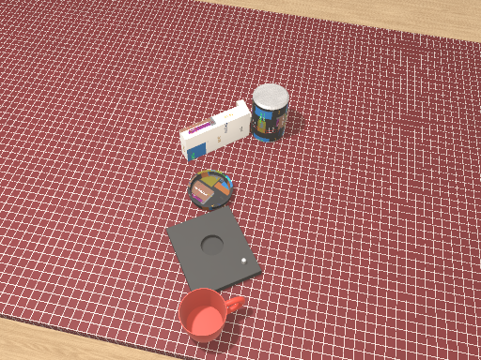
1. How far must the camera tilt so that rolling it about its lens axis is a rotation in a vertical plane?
Around 55°.
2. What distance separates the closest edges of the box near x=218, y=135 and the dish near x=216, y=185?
Around 47 mm.
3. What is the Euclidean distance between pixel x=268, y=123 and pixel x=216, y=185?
Around 165 mm.
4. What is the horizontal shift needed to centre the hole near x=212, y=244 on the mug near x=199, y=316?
Around 139 mm.
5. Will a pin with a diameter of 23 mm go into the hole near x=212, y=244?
Yes.
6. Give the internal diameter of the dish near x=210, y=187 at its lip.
Around 80 mm.
